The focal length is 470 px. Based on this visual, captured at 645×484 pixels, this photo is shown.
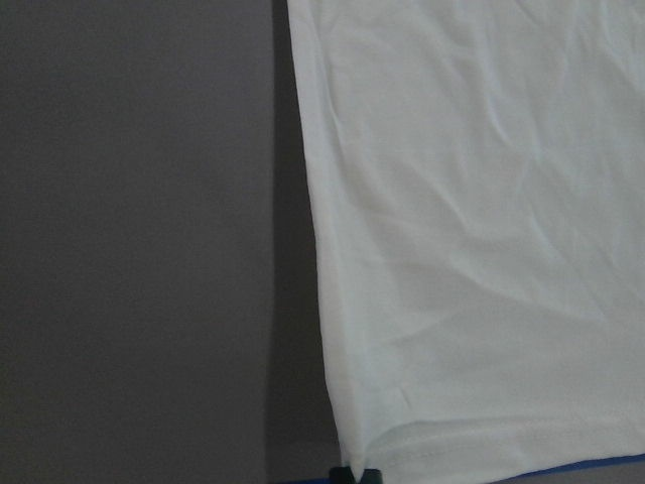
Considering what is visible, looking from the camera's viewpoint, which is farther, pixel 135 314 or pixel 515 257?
pixel 515 257

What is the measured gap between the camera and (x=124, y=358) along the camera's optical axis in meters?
0.21

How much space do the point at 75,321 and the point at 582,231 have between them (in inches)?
10.81

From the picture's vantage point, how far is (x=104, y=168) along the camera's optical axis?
21.1 centimetres

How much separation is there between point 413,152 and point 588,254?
0.12 meters

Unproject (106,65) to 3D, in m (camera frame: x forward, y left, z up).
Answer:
(0.213, 0.099, 0.082)

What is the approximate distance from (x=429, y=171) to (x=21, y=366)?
0.703 feet

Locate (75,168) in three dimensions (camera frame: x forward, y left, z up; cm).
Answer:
(20.8, 11.0, 3.4)

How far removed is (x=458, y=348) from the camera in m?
0.25

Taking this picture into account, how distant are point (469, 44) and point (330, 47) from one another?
0.08 m

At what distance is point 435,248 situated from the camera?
0.820 feet

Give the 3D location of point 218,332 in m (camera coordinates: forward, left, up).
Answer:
(0.220, 0.049, -0.041)

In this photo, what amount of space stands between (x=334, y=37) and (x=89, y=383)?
0.20m

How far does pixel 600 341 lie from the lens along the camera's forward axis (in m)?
0.28

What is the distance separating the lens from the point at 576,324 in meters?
0.27

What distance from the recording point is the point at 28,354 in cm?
20.0

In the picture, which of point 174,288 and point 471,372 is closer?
point 174,288

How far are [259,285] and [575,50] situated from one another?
0.778 ft

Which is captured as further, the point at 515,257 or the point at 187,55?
the point at 515,257

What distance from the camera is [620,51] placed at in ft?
0.96

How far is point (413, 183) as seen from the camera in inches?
9.84
